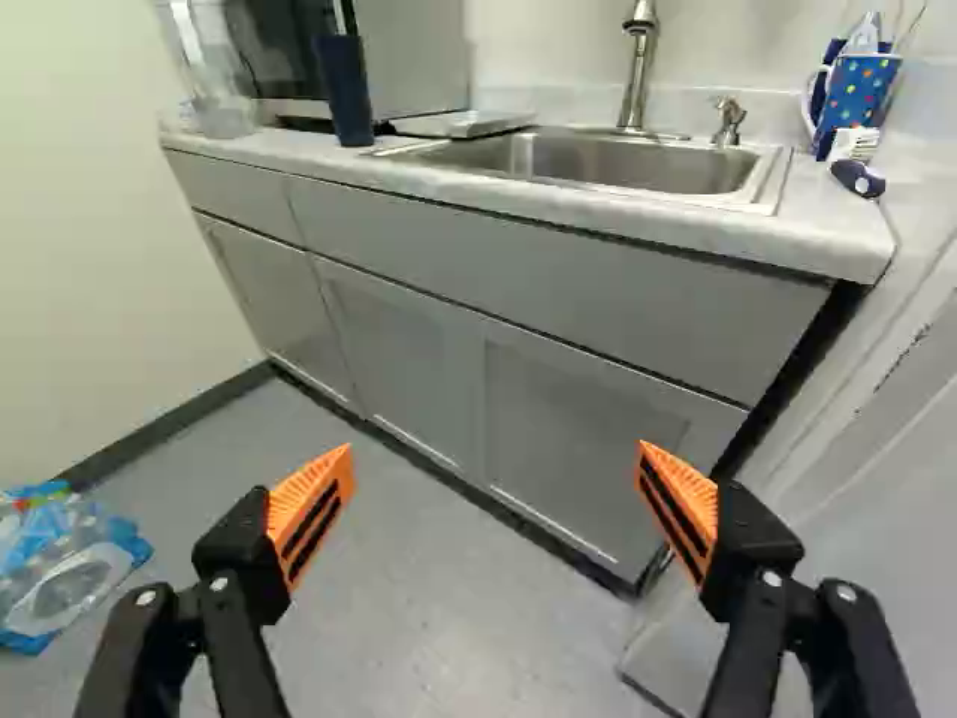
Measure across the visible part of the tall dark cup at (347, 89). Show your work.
True span ≈ 7.4 cm
Edges: (326, 93), (367, 86)
Apparent span = √((367 − 326)² + (93 − 86)²) = 42 px
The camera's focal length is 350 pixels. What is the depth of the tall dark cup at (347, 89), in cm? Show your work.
Depth = focal length × true span / apparent span = 350 × 7.4 / 42 = 61.7 cm
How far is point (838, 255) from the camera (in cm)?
29.8
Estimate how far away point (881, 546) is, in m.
0.264
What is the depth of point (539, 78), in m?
0.885
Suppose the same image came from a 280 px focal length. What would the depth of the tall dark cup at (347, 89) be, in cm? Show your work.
Depth = focal length × true span / apparent span = 280 × 7.4 / 42 = 49.3 cm
